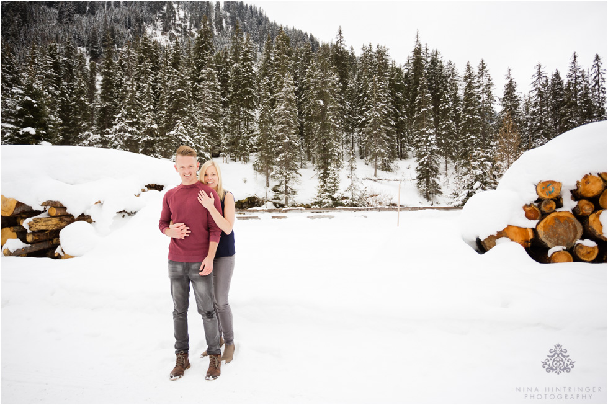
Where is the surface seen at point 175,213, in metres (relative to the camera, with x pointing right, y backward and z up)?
(-1.18, -2.30, -0.10)

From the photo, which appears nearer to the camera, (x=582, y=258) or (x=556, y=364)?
(x=556, y=364)

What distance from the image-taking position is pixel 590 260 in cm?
390

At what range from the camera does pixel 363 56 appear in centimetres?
3341

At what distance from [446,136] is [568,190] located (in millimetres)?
25962

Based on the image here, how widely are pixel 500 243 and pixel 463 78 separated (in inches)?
1311

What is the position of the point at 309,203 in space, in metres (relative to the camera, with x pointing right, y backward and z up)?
(0.49, -20.73, -0.05)

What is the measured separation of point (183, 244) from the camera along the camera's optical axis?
228 cm

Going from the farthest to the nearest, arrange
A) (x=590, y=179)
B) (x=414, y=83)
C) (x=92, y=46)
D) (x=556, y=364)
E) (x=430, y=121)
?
1. (x=92, y=46)
2. (x=414, y=83)
3. (x=430, y=121)
4. (x=590, y=179)
5. (x=556, y=364)

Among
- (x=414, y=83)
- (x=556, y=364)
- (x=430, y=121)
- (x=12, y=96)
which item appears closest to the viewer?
(x=556, y=364)

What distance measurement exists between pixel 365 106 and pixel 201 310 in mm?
28067

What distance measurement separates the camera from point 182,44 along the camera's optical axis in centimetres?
7981

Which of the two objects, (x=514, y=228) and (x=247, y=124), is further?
(x=247, y=124)

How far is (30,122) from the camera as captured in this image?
16.2 meters

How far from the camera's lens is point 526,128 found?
94.7 ft

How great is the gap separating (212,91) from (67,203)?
876 inches

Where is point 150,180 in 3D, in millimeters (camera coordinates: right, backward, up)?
(-4005, -6555, 566)

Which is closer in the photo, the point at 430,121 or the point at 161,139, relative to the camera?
the point at 161,139

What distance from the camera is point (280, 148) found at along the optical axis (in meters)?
20.0

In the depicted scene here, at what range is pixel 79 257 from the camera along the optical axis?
15.0 feet

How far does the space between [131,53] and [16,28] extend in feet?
277

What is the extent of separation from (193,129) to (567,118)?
3457 centimetres

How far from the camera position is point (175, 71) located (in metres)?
22.7
